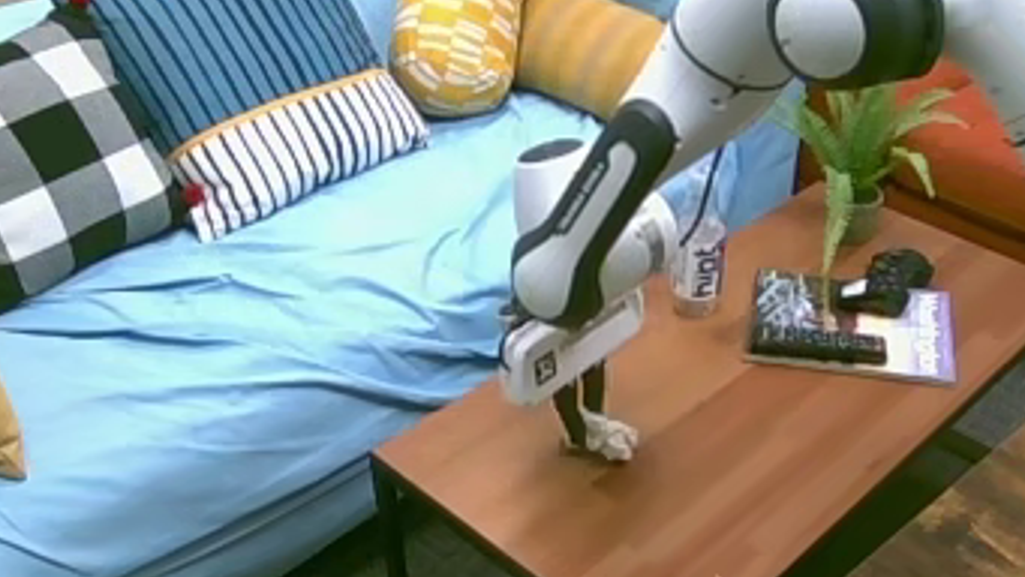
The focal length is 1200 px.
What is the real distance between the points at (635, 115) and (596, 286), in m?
0.17
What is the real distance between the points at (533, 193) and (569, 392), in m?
0.24
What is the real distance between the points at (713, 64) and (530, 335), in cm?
38.7
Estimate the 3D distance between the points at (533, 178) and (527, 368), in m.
0.19
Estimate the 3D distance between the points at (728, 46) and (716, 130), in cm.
7.6
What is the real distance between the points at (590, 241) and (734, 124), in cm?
16.1
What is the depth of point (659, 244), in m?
1.13
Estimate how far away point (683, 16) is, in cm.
95.8
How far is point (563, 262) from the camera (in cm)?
105.8
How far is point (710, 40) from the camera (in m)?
0.93
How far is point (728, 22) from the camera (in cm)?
91.4
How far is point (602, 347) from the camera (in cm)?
129.9
